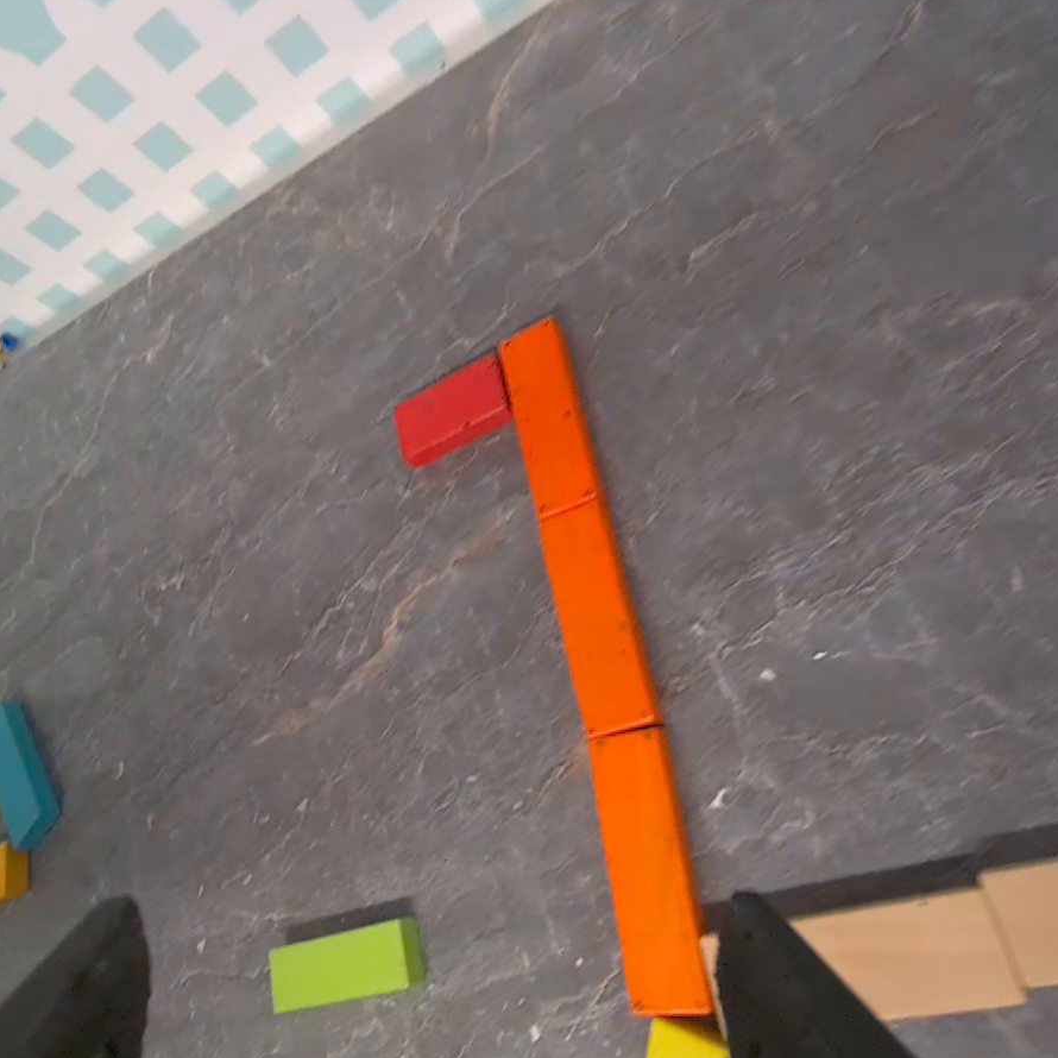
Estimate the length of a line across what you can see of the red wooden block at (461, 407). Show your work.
Physical span ≈ 6.1 cm
Endpoints: (399, 439), (504, 386)
Span in the image = √((504 − 399)² + (439 − 386)²) = 118 px
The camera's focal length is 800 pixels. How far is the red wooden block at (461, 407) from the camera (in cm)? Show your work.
Distance = focal length × physical span / span in the image = 800 × 6.1 / 118 = 41.4 cm
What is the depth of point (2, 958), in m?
0.493
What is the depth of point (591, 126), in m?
0.421
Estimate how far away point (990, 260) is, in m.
0.305
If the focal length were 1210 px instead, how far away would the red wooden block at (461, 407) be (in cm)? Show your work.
Distance = focal length × physical span / span in the image = 1210 × 6.1 / 118 = 62.6 cm
